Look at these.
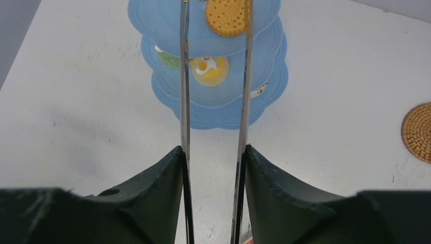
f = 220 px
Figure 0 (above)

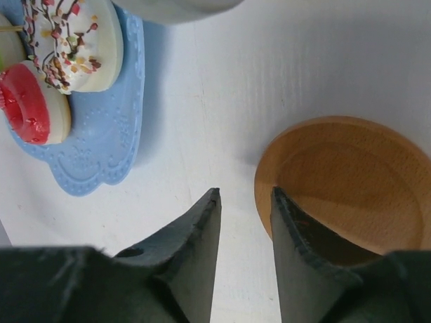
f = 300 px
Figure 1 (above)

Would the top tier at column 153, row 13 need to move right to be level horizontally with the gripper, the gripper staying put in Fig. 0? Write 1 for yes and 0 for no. 1
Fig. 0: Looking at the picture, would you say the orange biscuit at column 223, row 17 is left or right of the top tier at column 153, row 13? Right.
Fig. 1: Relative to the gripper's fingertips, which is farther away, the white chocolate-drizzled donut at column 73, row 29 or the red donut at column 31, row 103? The red donut.
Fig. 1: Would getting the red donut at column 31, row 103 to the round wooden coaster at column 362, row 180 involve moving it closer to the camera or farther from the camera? Closer.
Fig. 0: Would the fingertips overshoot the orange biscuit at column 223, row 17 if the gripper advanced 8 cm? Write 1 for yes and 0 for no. 0
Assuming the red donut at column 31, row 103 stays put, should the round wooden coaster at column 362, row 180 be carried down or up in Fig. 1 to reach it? Up.
